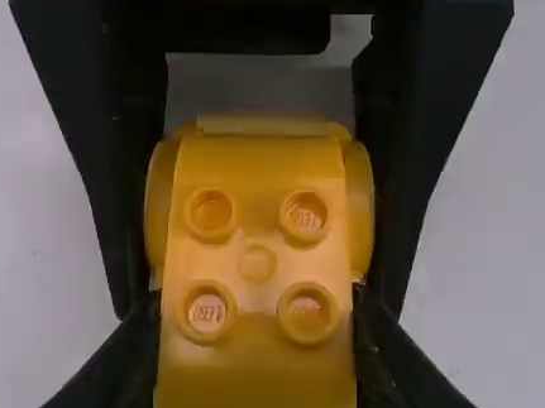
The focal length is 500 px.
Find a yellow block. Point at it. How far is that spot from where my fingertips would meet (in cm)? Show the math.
Where the fingertips would meet: pixel (257, 315), depth ≈ 9.5 cm
Yellow block: pixel (259, 204), depth ≈ 9.2 cm
Forward = object depth - fingertip depth = 9.2 - 9.5 = -0.3 cm
Right of the fingertips ≈ 0.0 cm
Down from the fingertips ≈ -2.2 cm
Total distance = √(forward² + right² + down²) = √((-0.3)² + 0.0² + (-2.2)²) = 2.2 cm
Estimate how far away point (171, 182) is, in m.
0.10
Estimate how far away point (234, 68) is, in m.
0.17
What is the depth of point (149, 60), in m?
0.13
